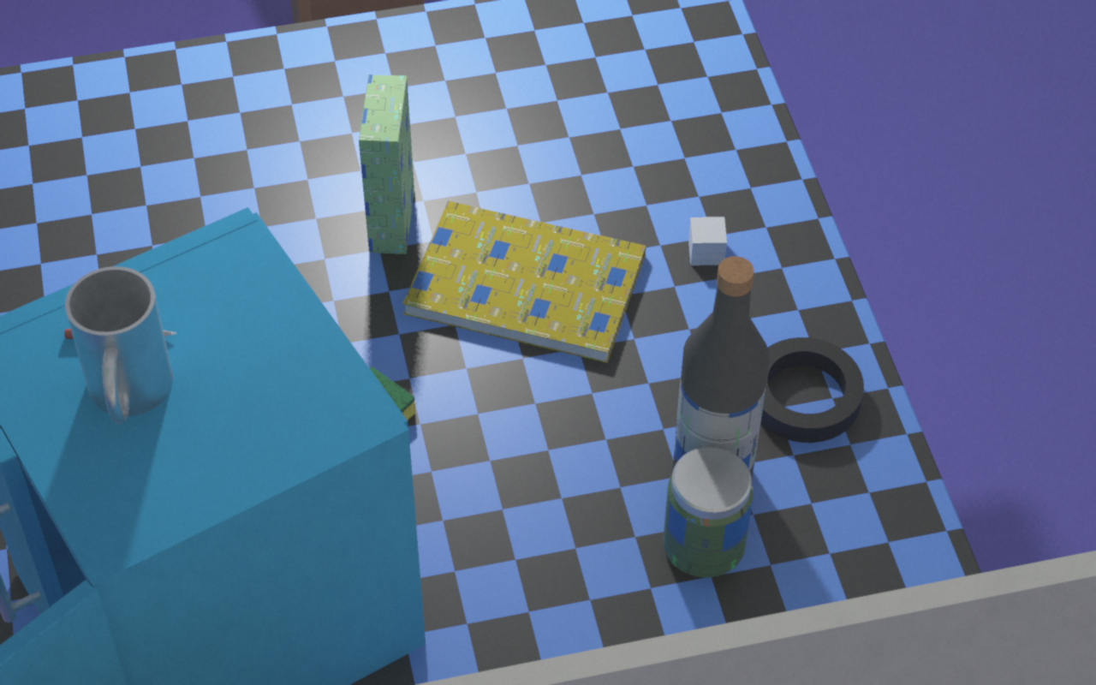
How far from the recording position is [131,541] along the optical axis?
5.092ft

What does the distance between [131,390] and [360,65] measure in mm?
812

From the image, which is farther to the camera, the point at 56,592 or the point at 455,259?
the point at 455,259

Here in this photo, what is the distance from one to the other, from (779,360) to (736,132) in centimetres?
32.9

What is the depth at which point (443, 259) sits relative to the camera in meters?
2.130

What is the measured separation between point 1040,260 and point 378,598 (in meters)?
1.809

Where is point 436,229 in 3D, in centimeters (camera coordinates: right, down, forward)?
(-11.5, -11.7, 215.5)

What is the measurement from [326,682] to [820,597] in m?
0.452

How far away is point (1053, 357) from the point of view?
3.171 metres

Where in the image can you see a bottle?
[723,372]

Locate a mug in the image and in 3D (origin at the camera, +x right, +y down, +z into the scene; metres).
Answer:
[124, 355], at (-0.316, 0.010, 1.566)

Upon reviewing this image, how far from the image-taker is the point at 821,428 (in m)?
1.994

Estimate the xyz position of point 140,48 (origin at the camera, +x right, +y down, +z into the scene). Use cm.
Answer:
(-45.5, -32.8, 234.2)

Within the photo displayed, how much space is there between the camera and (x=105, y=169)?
2228 millimetres

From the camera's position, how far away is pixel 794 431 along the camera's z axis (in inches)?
78.76

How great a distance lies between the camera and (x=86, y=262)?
7.044ft

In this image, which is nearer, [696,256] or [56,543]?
[56,543]

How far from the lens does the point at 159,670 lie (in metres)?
1.658

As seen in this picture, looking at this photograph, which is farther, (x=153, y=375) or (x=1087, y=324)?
(x=1087, y=324)
